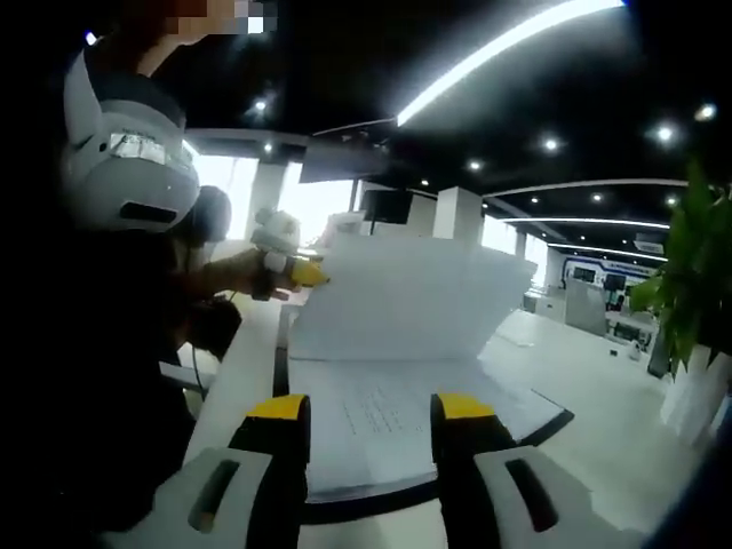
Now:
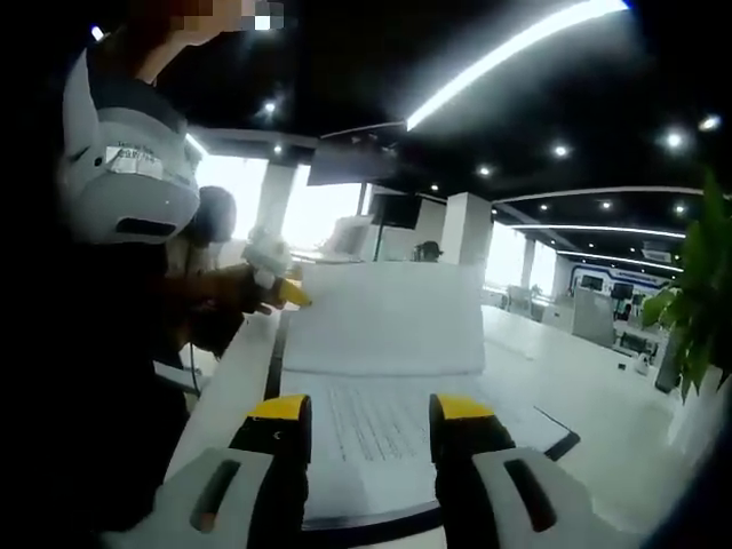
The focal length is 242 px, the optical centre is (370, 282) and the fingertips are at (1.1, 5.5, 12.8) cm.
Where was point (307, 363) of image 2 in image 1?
[313, 351]
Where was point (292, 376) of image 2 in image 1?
[298, 365]
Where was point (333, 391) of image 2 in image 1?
[340, 376]
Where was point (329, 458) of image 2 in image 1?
[338, 432]
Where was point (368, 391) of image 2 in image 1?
[375, 375]
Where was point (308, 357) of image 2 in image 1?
[314, 345]
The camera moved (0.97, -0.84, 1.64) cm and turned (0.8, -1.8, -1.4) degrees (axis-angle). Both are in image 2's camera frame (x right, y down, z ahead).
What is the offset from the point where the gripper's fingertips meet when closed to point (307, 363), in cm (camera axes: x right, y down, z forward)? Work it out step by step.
In image 1: (313, 351)
Lens distortion: too large to triangulate
Depth by eye: about 28.0 cm
Right of the camera: about -7.8 cm
Down from the camera: about 9.9 cm
Offset = (right, down, depth) - fingertips = (-7.8, 9.9, 28.0) - (1.1, 5.5, 12.8) = (-8.9, 4.4, 15.2) cm
Between the fingers? no
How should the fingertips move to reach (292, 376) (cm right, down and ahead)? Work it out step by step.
In image 1: (298, 365)
Lens distortion: too large to triangulate
Depth by eye: about 24.8 cm
Right of the camera: about -8.8 cm
Down from the camera: about 10.6 cm
Offset = (right, down, depth) - fingertips = (-8.8, 10.6, 24.8) - (1.1, 5.5, 12.8) = (-9.9, 5.1, 12.0) cm
Between the fingers? no
